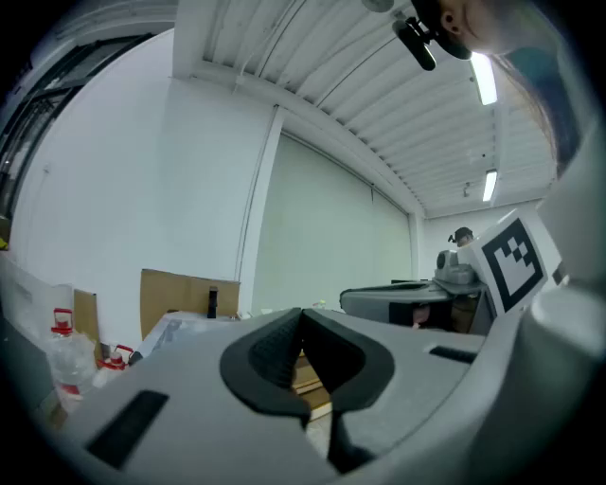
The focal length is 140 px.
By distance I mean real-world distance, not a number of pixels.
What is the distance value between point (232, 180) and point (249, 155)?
28.2 centimetres

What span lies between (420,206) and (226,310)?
509.2 cm

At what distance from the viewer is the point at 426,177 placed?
2.346m

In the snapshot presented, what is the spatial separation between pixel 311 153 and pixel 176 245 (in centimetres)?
174.5

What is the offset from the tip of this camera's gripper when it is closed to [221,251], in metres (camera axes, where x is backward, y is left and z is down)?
(-0.742, 0.532, 0.023)

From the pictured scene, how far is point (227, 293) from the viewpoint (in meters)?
0.804

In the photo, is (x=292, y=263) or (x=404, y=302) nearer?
(x=404, y=302)

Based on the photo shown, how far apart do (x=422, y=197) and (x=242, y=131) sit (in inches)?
171.46

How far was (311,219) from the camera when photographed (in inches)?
60.02

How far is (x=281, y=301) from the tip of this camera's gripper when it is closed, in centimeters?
123.7

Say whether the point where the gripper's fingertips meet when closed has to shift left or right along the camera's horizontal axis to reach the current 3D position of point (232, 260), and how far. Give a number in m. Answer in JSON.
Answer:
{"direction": "left", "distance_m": 0.467}

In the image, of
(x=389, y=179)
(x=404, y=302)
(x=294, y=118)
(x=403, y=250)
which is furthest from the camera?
(x=403, y=250)

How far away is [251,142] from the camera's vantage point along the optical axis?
105.7 cm

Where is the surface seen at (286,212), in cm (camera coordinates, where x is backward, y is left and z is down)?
(-136.5, 15.0, -26.4)

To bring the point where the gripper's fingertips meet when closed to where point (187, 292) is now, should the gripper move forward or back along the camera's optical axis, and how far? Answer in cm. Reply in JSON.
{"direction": "forward", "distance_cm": 57.0}

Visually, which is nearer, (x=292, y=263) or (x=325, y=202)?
(x=292, y=263)

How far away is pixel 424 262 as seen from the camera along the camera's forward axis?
328.1 cm

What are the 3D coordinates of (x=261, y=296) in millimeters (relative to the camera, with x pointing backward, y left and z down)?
(-1132, 337, 476)

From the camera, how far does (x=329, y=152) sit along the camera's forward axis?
179.4 centimetres

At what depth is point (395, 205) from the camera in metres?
2.966

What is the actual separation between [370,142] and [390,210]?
151.8 cm

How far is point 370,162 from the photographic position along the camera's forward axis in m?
2.043

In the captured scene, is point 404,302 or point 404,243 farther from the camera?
point 404,243

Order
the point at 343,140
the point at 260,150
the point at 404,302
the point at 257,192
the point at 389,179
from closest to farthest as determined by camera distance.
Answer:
the point at 404,302 < the point at 257,192 < the point at 260,150 < the point at 343,140 < the point at 389,179

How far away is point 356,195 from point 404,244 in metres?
2.061

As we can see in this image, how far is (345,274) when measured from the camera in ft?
5.625

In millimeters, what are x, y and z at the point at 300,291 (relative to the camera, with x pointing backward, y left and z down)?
(-1342, 12, 504)
